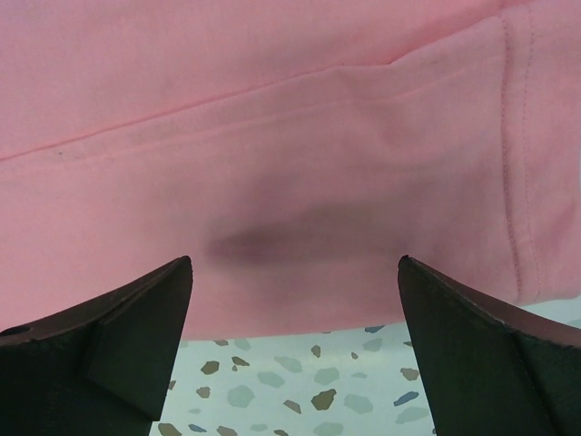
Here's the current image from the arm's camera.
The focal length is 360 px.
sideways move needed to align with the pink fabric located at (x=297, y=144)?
0.001 meters to the right or so.

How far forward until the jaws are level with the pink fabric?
The pink fabric is 0.032 meters ahead.

